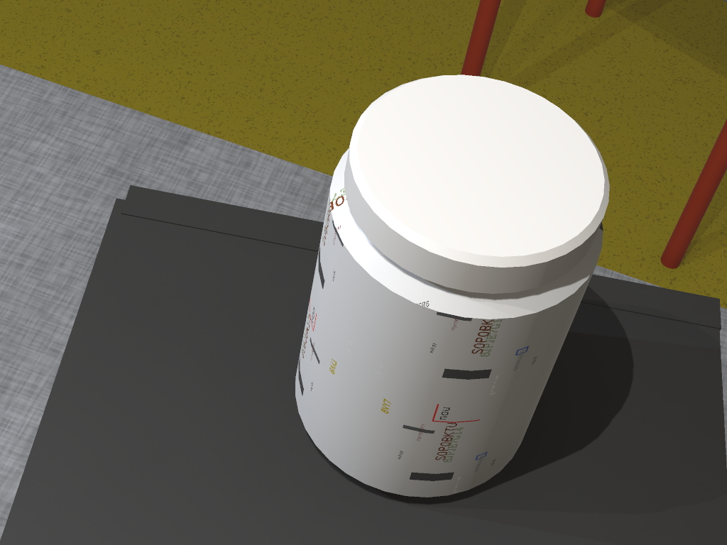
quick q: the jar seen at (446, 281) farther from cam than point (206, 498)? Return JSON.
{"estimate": false}
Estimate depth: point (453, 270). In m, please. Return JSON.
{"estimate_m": 0.364}
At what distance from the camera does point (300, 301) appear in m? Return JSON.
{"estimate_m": 0.496}
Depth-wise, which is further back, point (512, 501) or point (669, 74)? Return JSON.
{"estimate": "point (669, 74)"}
